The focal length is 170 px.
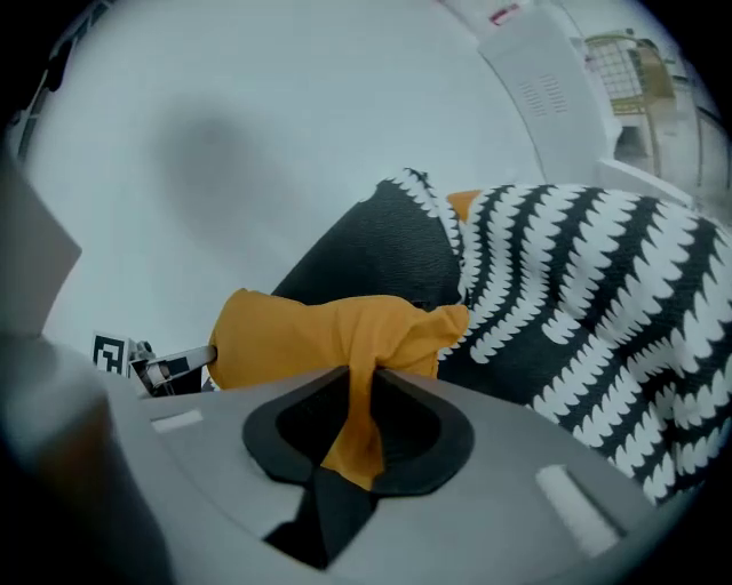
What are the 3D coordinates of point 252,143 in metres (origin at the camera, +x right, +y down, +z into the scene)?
(-0.224, -0.290, 0.244)

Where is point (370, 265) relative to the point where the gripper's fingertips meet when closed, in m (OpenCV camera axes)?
(0.015, -0.096, 0.201)

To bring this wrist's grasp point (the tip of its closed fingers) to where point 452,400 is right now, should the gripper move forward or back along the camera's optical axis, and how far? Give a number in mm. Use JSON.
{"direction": "back", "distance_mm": 42}

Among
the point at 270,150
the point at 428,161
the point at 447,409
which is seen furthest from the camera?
the point at 428,161

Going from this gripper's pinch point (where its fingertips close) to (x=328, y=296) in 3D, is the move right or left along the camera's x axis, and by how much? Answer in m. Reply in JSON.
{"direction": "left", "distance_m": 0.062}

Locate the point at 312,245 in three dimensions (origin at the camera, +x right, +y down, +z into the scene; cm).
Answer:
(-11.2, -9.5, 35.4)

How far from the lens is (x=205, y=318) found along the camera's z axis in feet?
1.190

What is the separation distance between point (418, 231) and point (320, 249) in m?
0.186

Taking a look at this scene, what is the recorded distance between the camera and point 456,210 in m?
0.275

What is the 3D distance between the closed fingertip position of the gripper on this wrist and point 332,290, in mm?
228

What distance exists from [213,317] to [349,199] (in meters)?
0.451

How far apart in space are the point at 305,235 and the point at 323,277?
0.330ft

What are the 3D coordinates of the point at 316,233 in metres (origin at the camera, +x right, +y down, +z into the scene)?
(-0.103, -0.118, 0.347)

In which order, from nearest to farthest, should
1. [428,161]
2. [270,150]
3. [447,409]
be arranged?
[447,409]
[270,150]
[428,161]

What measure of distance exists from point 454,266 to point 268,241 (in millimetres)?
374

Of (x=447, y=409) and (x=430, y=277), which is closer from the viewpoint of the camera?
(x=447, y=409)

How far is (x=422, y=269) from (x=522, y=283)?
0.166 meters

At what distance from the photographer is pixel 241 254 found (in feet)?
1.078

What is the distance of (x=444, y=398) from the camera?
6.7 centimetres

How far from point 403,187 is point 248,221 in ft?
1.031

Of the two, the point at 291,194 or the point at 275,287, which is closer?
the point at 291,194

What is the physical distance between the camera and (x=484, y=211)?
220mm

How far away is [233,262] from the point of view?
1.086 feet

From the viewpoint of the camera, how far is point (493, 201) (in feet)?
0.668

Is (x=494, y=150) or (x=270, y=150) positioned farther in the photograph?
(x=494, y=150)

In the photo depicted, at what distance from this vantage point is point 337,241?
12.48 inches

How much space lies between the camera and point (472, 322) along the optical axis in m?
0.283
